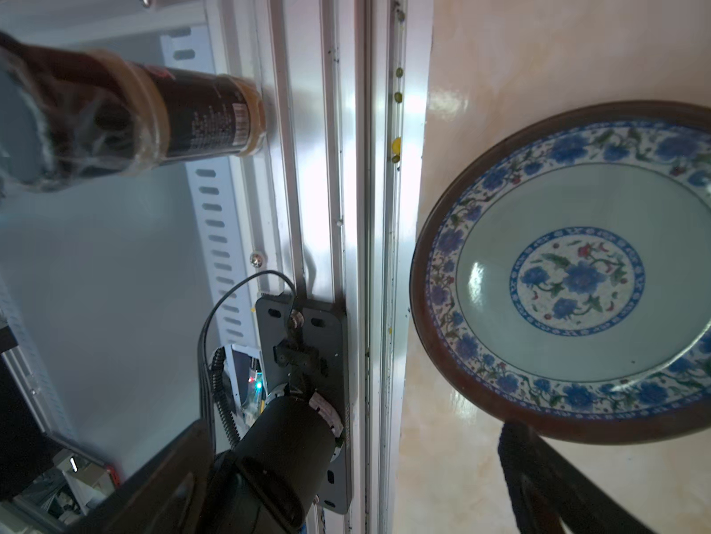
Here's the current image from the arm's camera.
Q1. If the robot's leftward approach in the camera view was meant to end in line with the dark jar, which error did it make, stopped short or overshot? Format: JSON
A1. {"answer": "stopped short"}

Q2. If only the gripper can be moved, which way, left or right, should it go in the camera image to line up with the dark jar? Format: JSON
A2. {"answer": "left"}

